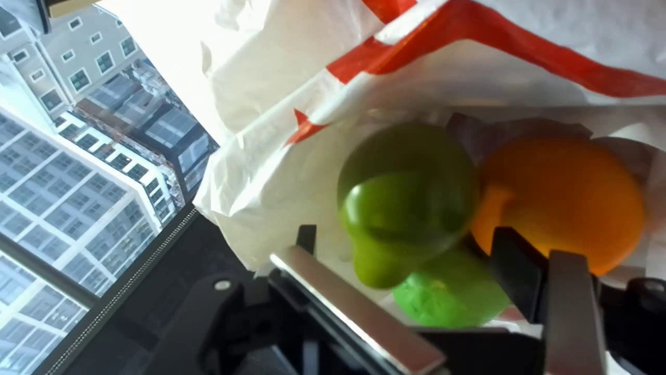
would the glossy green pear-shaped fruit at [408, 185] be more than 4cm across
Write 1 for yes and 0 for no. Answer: 1
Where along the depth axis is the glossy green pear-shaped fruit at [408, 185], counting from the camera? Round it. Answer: roughly 15cm
